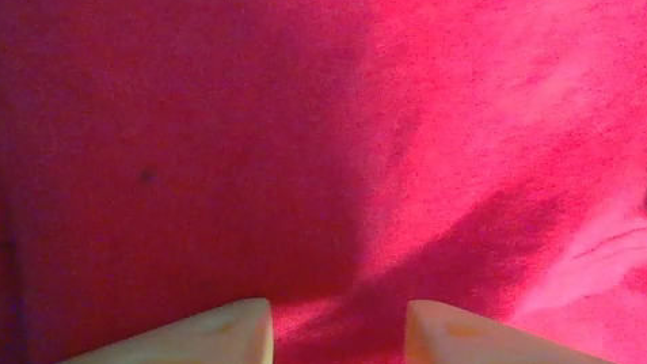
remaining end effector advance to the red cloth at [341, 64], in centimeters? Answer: 1.1 cm.
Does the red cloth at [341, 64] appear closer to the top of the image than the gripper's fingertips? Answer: Yes.
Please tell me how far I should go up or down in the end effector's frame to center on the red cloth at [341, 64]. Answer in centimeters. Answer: Up: 4.5 cm.
